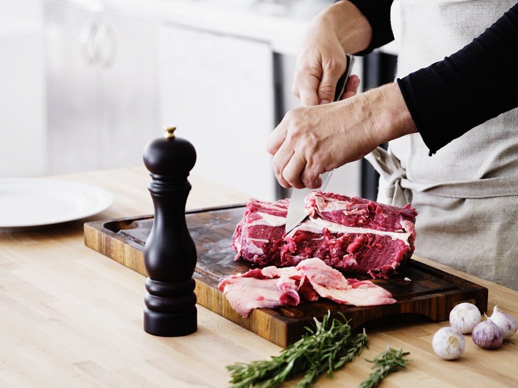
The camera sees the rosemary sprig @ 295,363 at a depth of 1.16 m.
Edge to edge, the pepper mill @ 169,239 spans 0.05 m.
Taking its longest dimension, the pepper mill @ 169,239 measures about 0.22 m.
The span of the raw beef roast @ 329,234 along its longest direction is 0.22 m.
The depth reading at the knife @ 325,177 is 1.53 m.
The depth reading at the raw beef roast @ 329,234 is 1.43 m.
